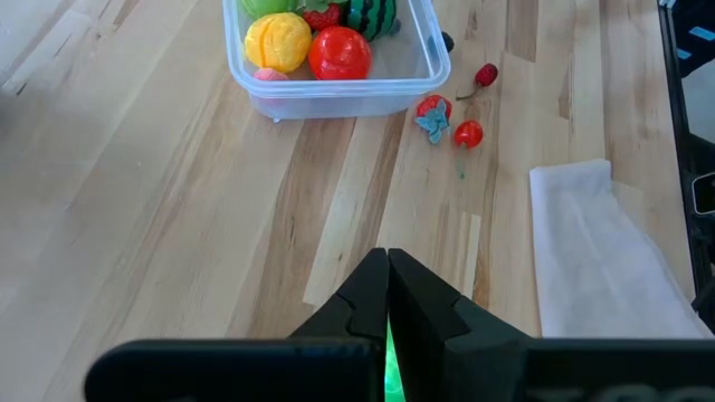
The small watermelon located at (365, 21) — how far ahead of the fingertips along the approach axis? Reply in plain English.
=> The along-axis distance from the fingertips to the small watermelon located at (365, 21) works out to 0.276 meters.
Distance of the yellow lemon located at (279, 38) from the gripper fingertips? Reply in plain English.
=> The yellow lemon located at (279, 38) lies roughly 0.265 meters from the fingertips.
Compared with the jaws, is the strawberry located at (326, 18) on the left or the right? Reply in plain English.
=> From the hand's current position, the strawberry located at (326, 18) is to the left.
